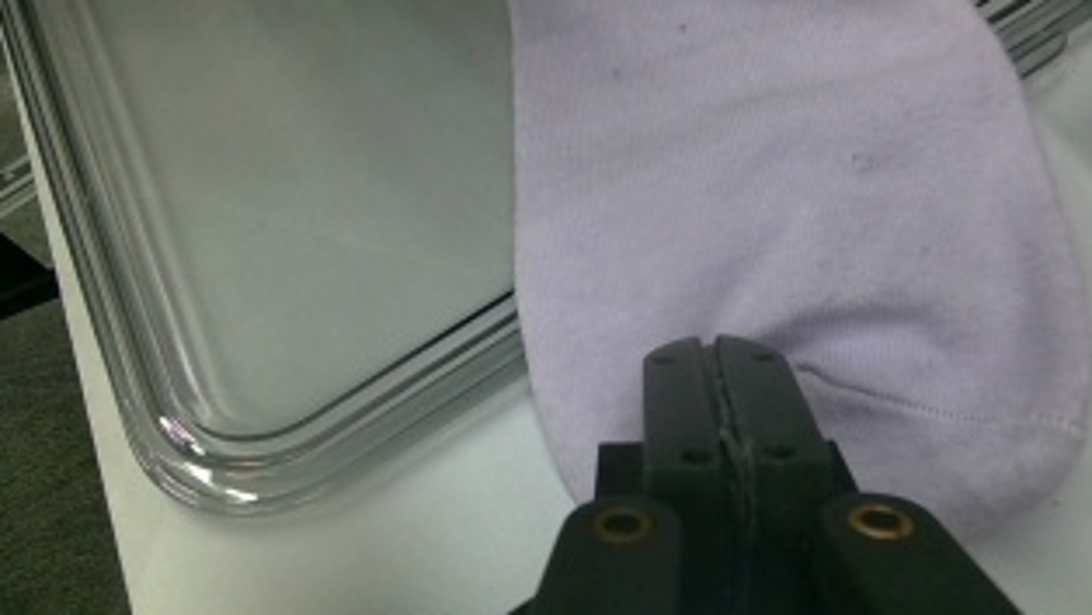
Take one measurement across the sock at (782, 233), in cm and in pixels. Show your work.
Physical span ≈ 7.3 cm
Endpoints: (519, 254), (1060, 212)
Span in the image = √((1060 - 519)² + (254 - 212)²) = 543 px
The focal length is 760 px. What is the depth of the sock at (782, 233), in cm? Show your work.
Distance from the camera = focal length × physical span / span in the image = 760 × 7.3 / 543 = 10.2 cm
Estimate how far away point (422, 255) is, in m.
0.136
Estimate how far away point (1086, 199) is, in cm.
11.8
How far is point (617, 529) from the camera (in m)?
0.069
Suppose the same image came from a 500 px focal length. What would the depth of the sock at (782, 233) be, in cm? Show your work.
Distance from the camera = focal length × physical span / span in the image = 500 × 7.3 / 543 = 6.7 cm
